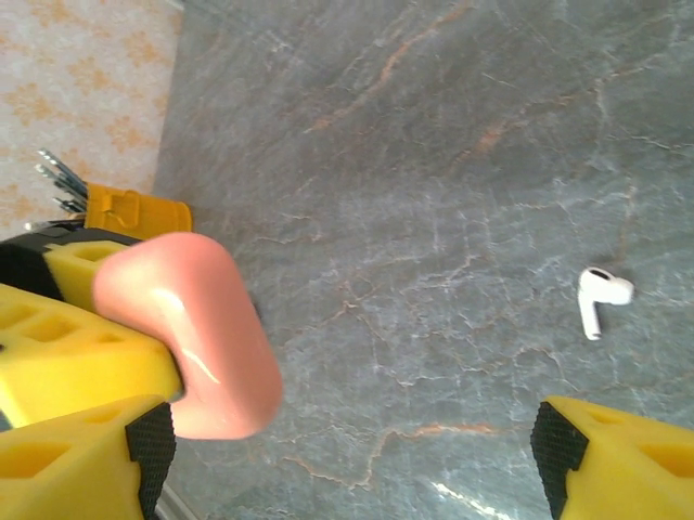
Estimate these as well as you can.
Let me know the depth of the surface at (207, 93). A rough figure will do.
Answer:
Depth: 54 cm.
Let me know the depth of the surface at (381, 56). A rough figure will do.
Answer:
Depth: 33 cm.
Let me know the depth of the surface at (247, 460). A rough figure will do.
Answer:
Depth: 38 cm.
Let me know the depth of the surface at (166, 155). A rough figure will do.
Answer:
Depth: 61 cm.
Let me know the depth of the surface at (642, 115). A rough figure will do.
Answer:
Depth: 20 cm.
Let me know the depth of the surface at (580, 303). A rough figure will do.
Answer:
Depth: 20 cm.
